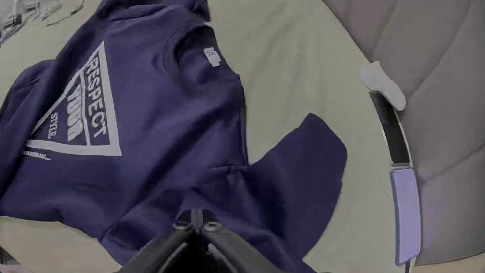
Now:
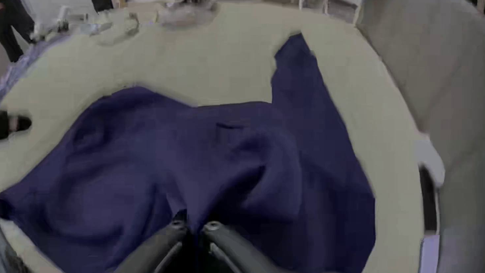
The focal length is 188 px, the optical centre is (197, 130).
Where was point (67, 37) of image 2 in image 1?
[21, 28]
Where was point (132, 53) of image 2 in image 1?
[75, 27]
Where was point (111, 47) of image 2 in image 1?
[58, 26]
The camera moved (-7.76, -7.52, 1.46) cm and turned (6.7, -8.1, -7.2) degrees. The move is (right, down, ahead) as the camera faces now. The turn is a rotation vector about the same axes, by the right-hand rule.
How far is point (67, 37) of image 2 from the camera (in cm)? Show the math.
Same point in image 1: (21, 28)
Lens distortion: too large to triangulate
Estimated depth ≈ 81.3 cm
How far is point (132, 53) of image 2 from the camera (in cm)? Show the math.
Same point in image 1: (75, 27)
Lens distortion: too large to triangulate
Estimated depth ≈ 53.0 cm
